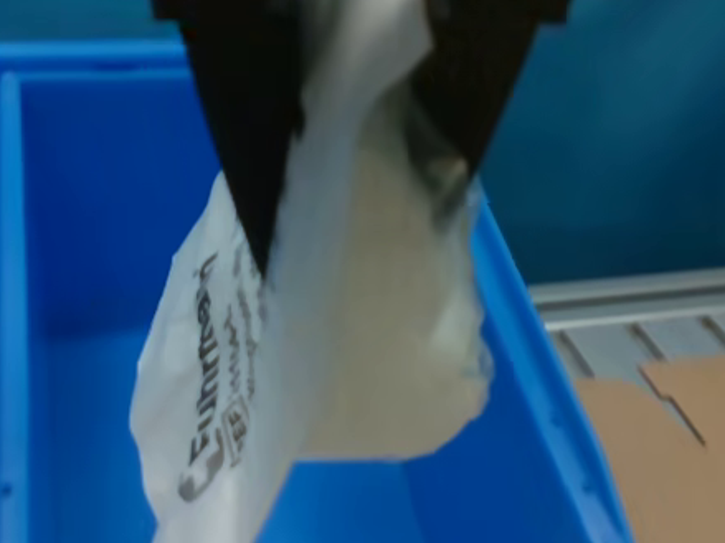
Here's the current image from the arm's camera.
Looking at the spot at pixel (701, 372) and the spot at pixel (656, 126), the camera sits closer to the spot at pixel (701, 372).
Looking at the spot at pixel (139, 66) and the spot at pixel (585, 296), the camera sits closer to the spot at pixel (139, 66).
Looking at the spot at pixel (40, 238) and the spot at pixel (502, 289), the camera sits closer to the spot at pixel (502, 289).
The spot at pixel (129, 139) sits 0.367 m from the camera.
